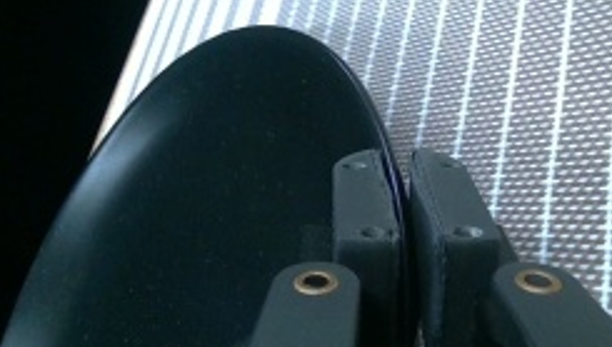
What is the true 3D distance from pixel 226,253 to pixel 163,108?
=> 72 millimeters
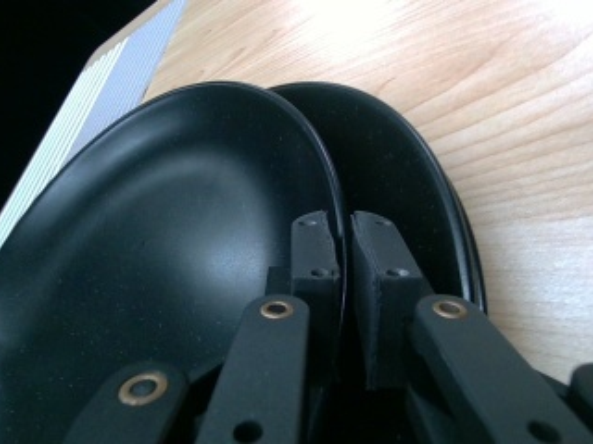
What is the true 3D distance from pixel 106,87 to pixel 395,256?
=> 551 millimeters
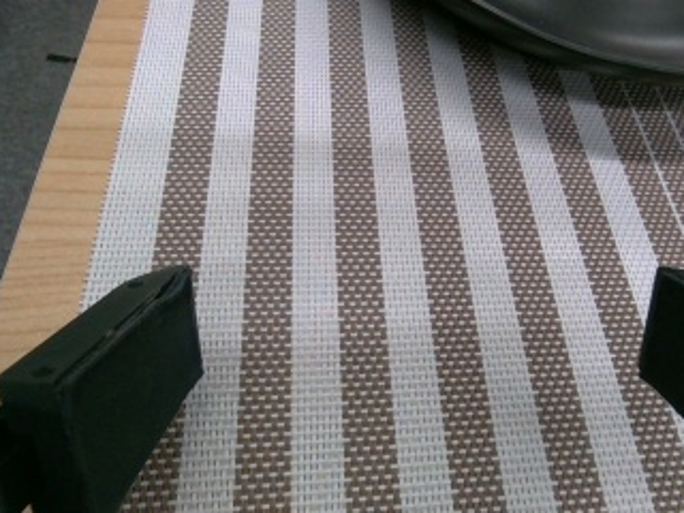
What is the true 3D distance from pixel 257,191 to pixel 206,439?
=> 63 millimeters
